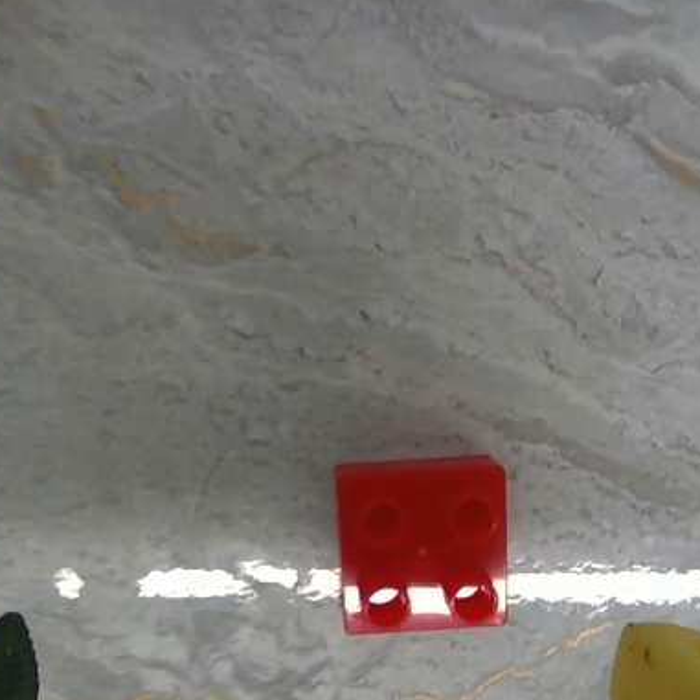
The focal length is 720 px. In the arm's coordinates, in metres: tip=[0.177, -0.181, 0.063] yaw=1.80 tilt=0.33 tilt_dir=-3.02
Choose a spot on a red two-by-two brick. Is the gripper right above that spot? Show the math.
Red two-by-two brick: pixel (421, 542)
Spot straight below the gripper: (307, 538)
Offset right in the picture ≈ 0.021 m
Offset up in the picture ≈ 0.002 m
Picture right, in the arm's axes = (cos(yaw), sin(yaw)) = (cos(1.80), sin(1.80)) = (-0.227, 0.974)
Picture up, in the arm's axes = (-sin(yaw), cos(yaw)) = (-0.974, -0.227)
Move = offset right × picture right + offset up × picture up = 0.021 × (-0.227, 0.974) + 0.002 × (-0.974, -0.227) = (-0.007, 0.020) m
Goal = tip + move = (0.177, -0.181) + (-0.007, 0.020) = (0.170, -0.161) m
Distance to move = √((-0.007)² + 0.020²) = 0.021 m
Lined up (within 0.02 m)? 0.021 ≥ 0.02, so no
